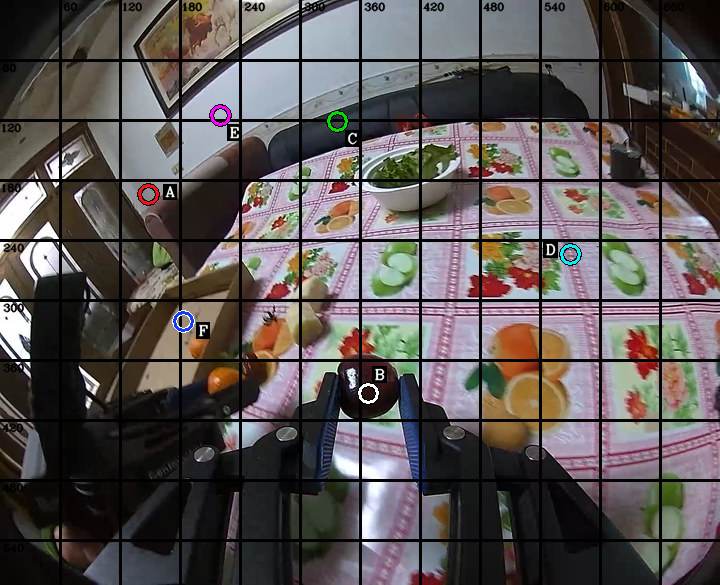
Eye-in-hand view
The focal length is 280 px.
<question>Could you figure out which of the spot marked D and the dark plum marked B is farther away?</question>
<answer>the spot marked D</answer>
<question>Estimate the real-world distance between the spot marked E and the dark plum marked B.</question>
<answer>231.5cm</answer>
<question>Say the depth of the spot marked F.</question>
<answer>37.2cm</answer>
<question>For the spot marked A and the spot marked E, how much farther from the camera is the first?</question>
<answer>68.7cm</answer>
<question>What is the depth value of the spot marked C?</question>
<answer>127.6cm</answer>
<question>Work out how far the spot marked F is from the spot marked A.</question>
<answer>309.2cm</answer>
